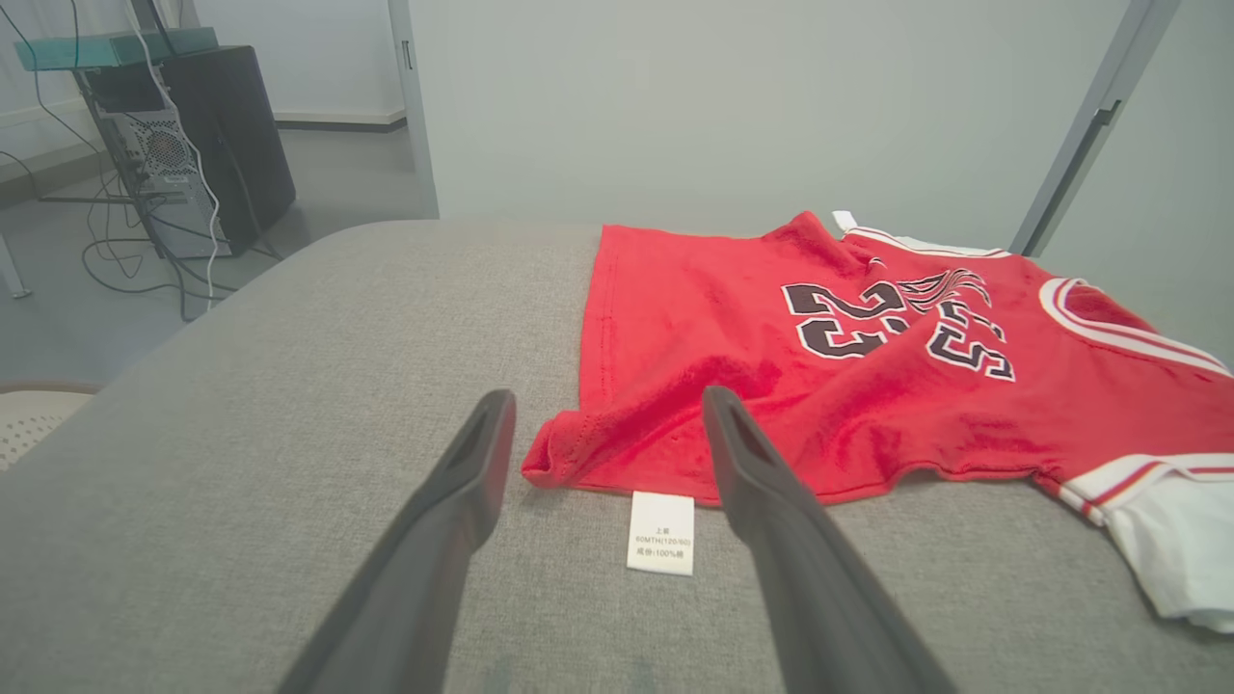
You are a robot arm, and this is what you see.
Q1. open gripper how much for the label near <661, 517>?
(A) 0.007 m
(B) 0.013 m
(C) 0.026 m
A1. (C) 0.026 m

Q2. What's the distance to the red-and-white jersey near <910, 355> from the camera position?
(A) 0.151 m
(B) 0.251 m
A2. (B) 0.251 m

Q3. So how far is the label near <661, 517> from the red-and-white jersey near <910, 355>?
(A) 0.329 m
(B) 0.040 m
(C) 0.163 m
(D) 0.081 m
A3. (C) 0.163 m

